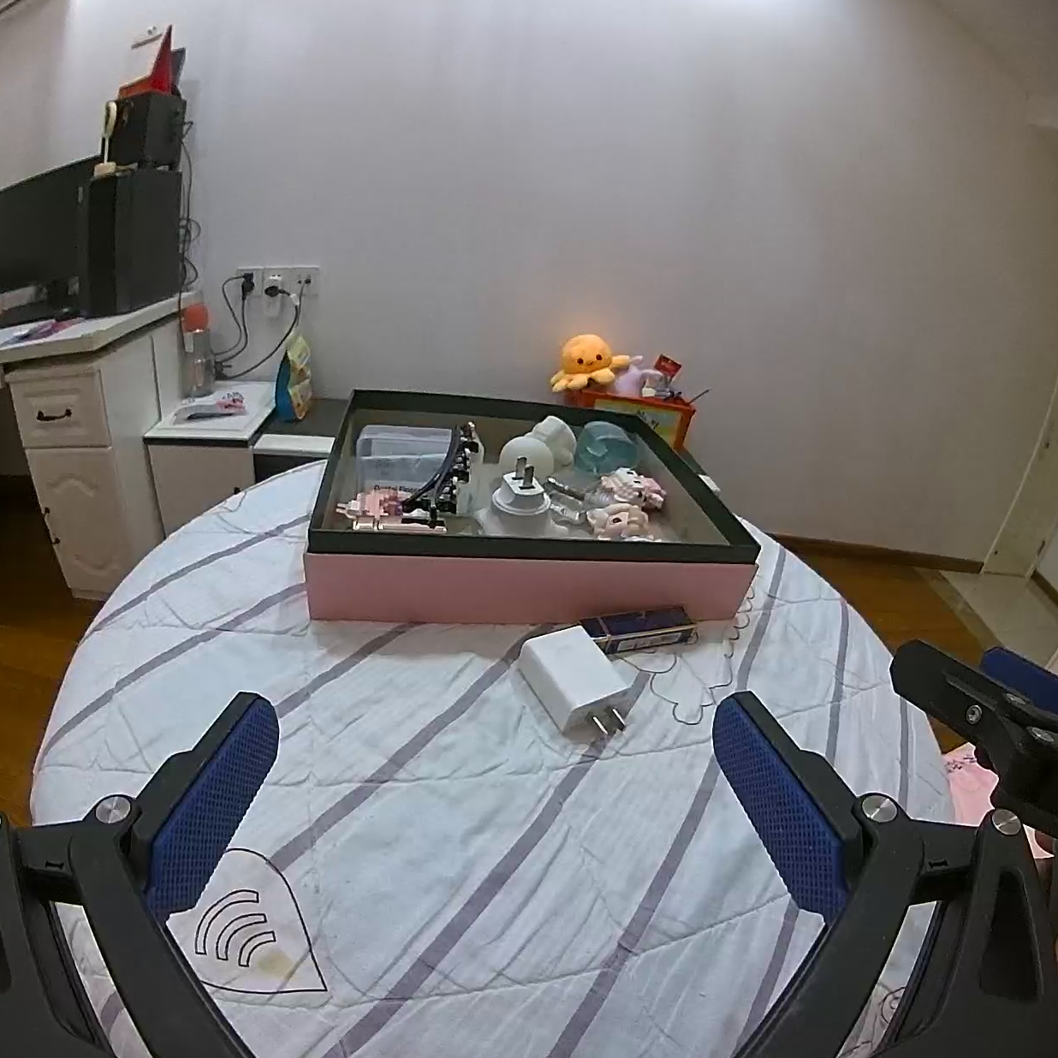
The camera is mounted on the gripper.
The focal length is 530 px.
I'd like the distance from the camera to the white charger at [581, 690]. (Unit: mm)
Close to 250 mm.
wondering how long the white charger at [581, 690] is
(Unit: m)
I'd put the white charger at [581, 690] at 0.064 m.
